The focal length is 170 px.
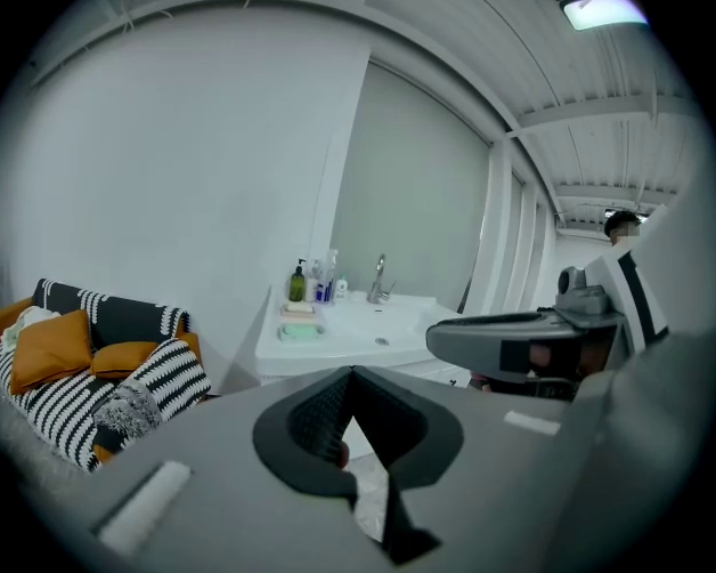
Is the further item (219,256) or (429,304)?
(429,304)

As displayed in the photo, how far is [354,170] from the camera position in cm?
93.3

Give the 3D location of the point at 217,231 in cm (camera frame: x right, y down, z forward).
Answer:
(-61.0, -24.0, 60.0)

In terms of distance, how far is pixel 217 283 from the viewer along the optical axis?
0.64 m

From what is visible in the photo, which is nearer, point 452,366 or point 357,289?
point 452,366

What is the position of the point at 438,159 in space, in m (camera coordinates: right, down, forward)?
(0.674, -1.058, 1.164)

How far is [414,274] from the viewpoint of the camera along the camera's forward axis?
4.288ft

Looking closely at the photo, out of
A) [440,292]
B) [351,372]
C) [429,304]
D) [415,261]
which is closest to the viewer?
[351,372]

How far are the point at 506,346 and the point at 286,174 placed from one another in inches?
35.03

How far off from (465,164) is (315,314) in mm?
1902

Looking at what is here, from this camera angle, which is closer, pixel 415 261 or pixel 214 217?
pixel 214 217

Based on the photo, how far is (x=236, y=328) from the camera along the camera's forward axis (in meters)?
0.71

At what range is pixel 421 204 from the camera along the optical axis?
1.19 m

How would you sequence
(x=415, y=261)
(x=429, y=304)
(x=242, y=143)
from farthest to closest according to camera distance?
(x=415, y=261)
(x=429, y=304)
(x=242, y=143)

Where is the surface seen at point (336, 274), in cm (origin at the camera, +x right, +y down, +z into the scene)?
(-12.9, -7.3, 103.6)

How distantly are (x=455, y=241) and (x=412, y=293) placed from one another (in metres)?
0.67

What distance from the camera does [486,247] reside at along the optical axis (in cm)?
157.8

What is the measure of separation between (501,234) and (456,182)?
74.5cm

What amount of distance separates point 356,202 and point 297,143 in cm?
47.0

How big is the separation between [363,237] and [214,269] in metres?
0.82

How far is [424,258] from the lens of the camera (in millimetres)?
1317

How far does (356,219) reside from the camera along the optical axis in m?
1.01

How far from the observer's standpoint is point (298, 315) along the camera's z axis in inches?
22.56
